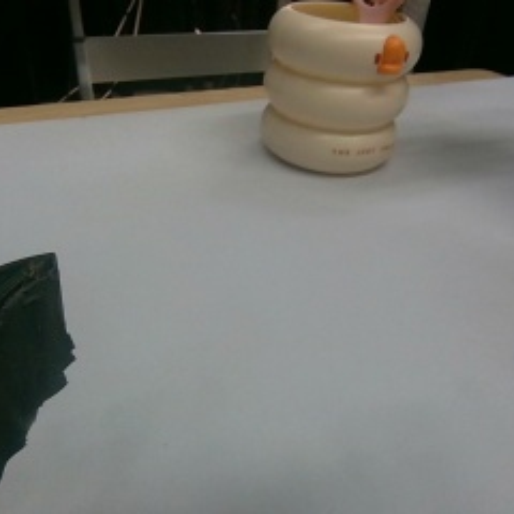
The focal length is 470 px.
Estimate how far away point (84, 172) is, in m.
0.316
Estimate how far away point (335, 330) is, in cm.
21.0
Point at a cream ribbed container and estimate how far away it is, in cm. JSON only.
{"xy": [343, 58], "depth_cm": 28.2}
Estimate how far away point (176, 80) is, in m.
1.828
